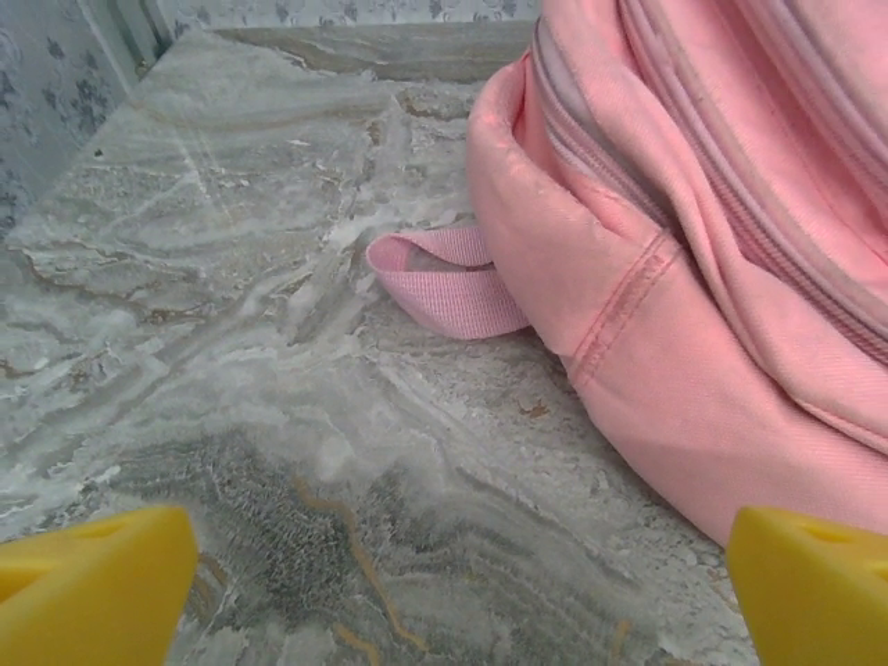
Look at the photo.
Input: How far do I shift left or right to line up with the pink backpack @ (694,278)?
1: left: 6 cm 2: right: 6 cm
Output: 2
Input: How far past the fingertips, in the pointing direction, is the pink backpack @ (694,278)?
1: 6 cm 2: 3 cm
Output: 1
